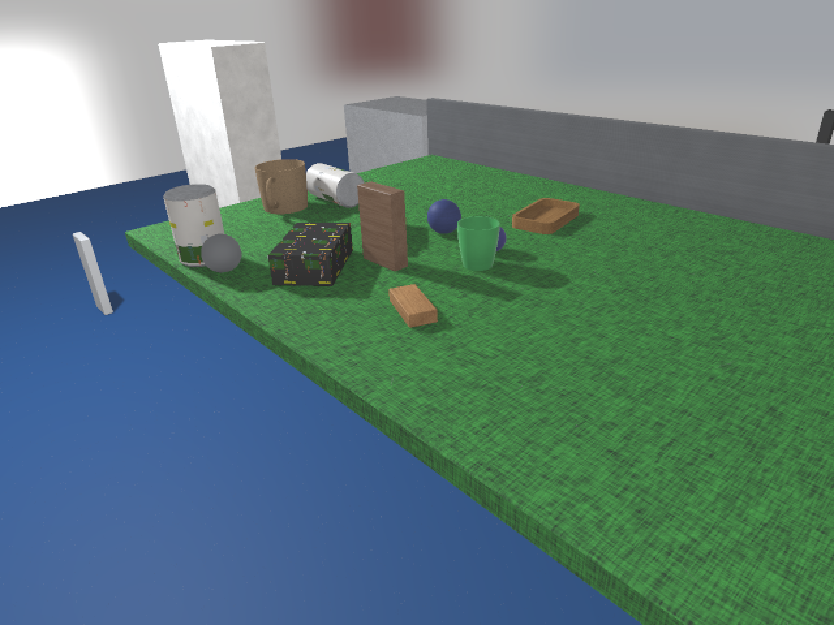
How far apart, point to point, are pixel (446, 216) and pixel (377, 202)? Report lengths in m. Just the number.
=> 0.16
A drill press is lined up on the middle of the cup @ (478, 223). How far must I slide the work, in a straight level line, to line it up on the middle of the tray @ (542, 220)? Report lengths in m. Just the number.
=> 0.23
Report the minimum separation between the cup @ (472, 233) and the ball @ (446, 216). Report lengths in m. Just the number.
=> 0.09
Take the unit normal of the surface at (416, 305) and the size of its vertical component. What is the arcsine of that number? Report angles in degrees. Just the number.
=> 90
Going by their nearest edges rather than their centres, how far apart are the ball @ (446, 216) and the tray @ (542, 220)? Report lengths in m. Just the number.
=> 0.09
